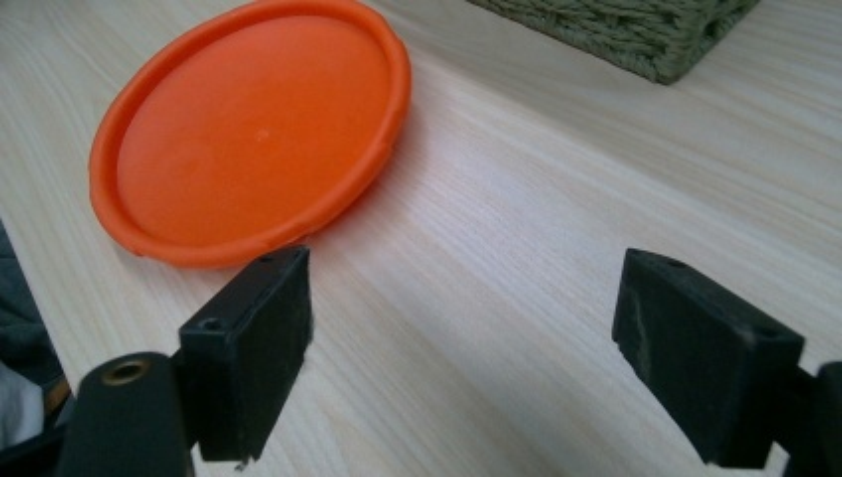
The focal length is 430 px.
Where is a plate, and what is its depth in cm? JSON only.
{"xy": [247, 128], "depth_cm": 20.5}
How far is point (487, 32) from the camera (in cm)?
21.5
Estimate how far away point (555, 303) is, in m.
0.144
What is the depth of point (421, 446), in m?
0.131
